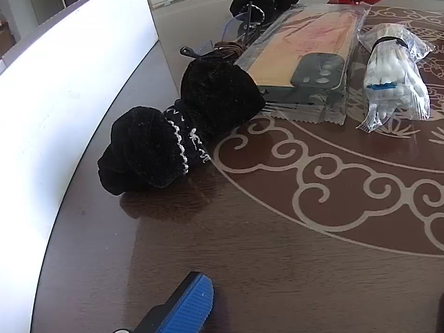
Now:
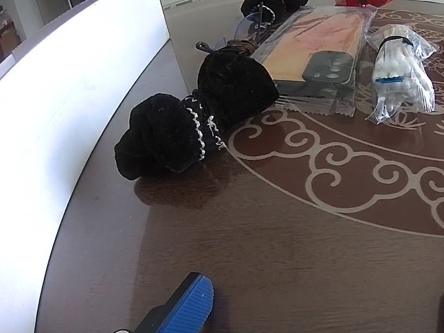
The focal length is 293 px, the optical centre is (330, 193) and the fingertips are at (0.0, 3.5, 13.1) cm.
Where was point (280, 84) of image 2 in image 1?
[267, 90]
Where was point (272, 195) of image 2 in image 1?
[258, 212]
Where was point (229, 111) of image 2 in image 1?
[212, 122]
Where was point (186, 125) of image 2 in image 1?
[167, 140]
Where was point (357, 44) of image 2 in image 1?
[349, 44]
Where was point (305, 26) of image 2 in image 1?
[295, 26]
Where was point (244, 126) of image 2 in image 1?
[230, 136]
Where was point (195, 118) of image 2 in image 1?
[177, 132]
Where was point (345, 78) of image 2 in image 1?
[335, 83]
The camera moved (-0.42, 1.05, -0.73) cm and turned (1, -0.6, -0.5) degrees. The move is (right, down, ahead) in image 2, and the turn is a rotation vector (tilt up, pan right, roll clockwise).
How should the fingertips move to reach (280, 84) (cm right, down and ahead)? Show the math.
In image 1: (267, 90)
Lens distortion: too large to triangulate
Estimated depth: about 19.6 cm
Right of the camera: about -3.6 cm
Down from the camera: about -7.8 cm
From the fingertips = (right, down, depth) - fingertips = (-3.6, -7.8, 19.6) - (0.0, 3.5, 13.1) = (-3.6, -11.3, 6.5) cm
Would the fingertips close on that exact spot? no
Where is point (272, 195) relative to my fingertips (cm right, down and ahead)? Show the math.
In image 1: (258, 212)
Lens distortion: small
With the camera's turn undone = (258, 212) rotated by (-1, 0.6, 0.5) degrees = (261, 216)
Parallax in y = 216 - 195 = 21 px
Pixels from centre = 216 - 193 = 23 px
Depth = (focal length * move down - pixels from centre * move ahead) / parallax = (293 * 1.05 - 23 * (-0.73)) / 21 = (307.65 - (-16.79)) / 21 = 324.44 / 21 = 15.4 cm
Right of the camera = (x - centre x) * depth / focal length = (272 - 330) * 15.4 / 293 = -3.0 cm
Down from the camera = (y - centre y) * depth / focal length = (195 - 193) * 15.4 / 293 = 0.1 cm
From the fingertips = (right, down, depth) - fingertips = (-3.0, 0.1, 15.4) - (0.0, 3.5, 13.1) = (-3.0, -3.4, 2.3) cm
Would the fingertips close on that exact spot? no
